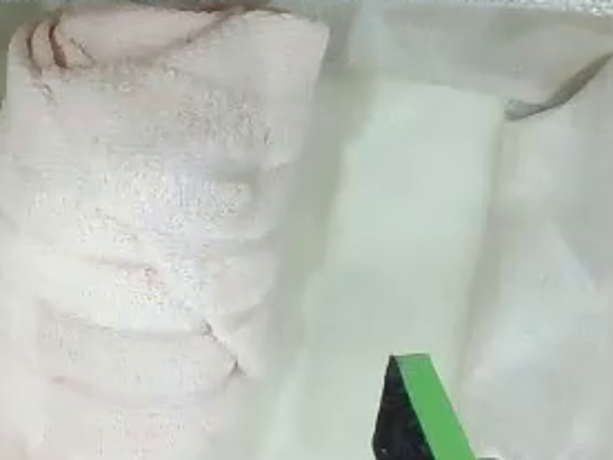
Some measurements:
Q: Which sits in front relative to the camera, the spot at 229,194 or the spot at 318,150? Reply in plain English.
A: The spot at 229,194 is in front.
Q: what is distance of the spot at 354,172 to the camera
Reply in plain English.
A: I'd estimate 0.245m.
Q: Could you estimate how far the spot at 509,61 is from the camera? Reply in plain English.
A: It's 0.215m away.
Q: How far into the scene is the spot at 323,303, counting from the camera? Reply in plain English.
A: The spot at 323,303 sits about 0.263m away.
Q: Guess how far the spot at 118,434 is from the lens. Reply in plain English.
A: About 0.184m.
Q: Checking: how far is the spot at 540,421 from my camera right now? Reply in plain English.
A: The depth is 0.255m.
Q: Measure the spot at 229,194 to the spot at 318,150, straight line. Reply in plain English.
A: Around 0.080m, point to point.
